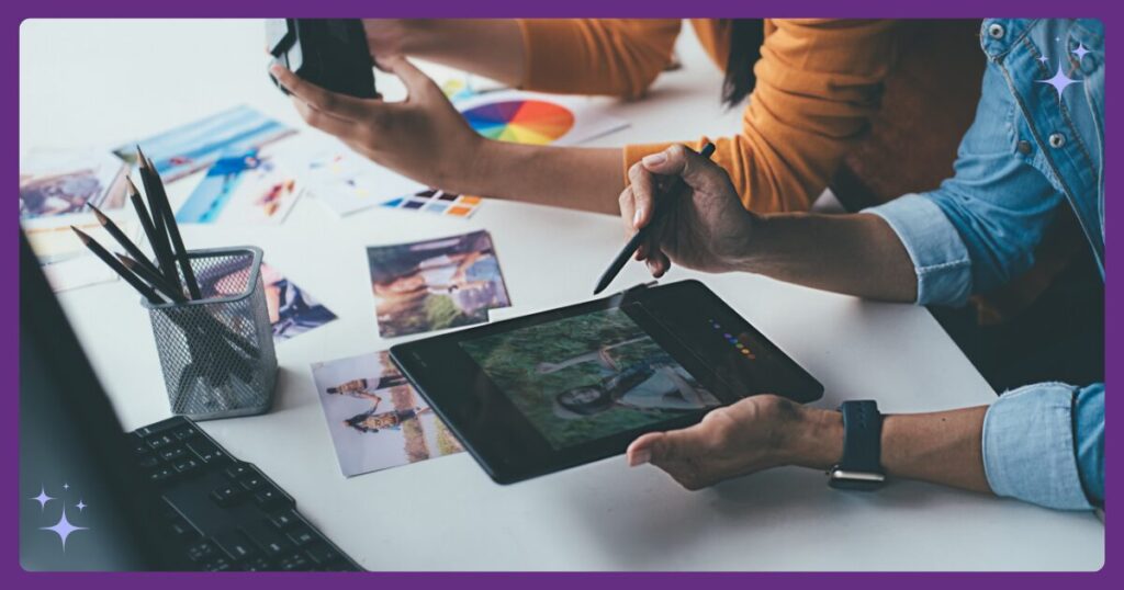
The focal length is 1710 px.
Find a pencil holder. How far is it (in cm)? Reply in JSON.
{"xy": [218, 339], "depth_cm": 117.2}
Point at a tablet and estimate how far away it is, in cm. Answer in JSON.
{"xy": [596, 375], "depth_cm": 113.9}
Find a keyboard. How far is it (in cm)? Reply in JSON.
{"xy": [226, 506], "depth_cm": 110.4}
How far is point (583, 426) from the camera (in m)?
1.092
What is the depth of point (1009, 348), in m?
1.522
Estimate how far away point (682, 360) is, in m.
1.162
